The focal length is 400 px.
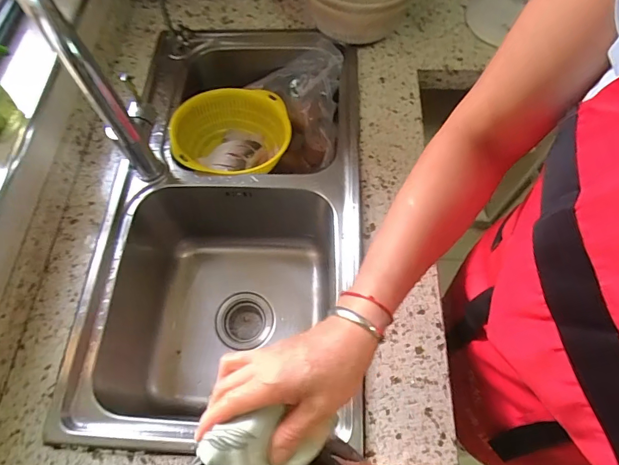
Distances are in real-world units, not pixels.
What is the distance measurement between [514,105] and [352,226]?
32.4 centimetres

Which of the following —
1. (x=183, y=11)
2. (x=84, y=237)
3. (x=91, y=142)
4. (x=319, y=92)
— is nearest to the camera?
(x=84, y=237)

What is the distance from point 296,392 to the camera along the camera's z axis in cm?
29.4

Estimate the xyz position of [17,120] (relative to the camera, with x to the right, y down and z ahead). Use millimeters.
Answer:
(-427, -162, 565)

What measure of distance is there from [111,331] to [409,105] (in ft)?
2.043

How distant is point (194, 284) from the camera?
0.778 metres

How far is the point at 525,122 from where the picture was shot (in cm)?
32.5

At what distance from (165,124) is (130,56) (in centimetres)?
19.8

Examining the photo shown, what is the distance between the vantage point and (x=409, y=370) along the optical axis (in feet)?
1.700

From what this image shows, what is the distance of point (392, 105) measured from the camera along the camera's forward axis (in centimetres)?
71.5

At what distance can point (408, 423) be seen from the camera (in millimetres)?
491

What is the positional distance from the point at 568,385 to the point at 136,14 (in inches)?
36.67

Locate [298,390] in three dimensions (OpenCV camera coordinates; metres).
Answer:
(-0.008, 0.117, 0.293)

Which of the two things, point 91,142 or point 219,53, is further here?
point 219,53

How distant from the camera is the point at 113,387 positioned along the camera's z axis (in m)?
0.544

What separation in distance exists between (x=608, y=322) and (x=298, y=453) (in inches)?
9.00

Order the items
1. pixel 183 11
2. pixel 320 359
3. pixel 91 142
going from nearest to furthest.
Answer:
1. pixel 320 359
2. pixel 91 142
3. pixel 183 11

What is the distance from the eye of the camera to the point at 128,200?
64.2cm

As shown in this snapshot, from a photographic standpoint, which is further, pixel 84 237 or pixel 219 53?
pixel 219 53

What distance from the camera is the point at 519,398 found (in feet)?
1.564

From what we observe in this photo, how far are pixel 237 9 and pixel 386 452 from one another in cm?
84.2

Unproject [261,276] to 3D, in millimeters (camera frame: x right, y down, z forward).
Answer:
(-97, 87, 786)

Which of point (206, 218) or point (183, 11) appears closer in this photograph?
point (206, 218)
